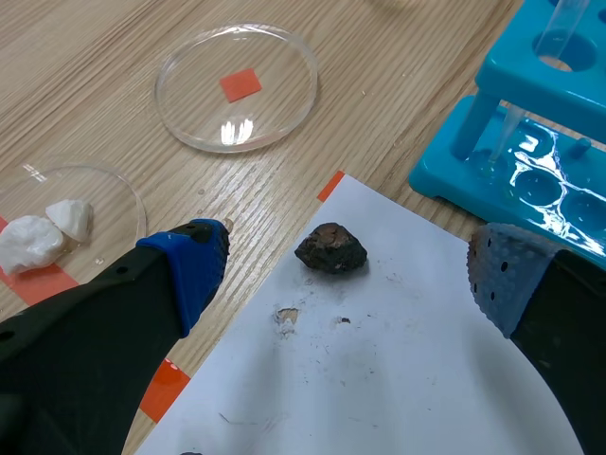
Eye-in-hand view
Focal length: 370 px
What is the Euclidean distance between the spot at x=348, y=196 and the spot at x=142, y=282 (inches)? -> Best guess: 4.5 in.
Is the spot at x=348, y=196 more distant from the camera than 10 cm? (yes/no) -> yes
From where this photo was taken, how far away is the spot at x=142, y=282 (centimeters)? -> That's 8.2 cm.
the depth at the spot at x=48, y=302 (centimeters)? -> The depth is 6.9 cm.
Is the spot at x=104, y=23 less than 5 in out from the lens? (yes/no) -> no
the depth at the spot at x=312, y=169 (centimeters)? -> 18.7 cm from the camera.
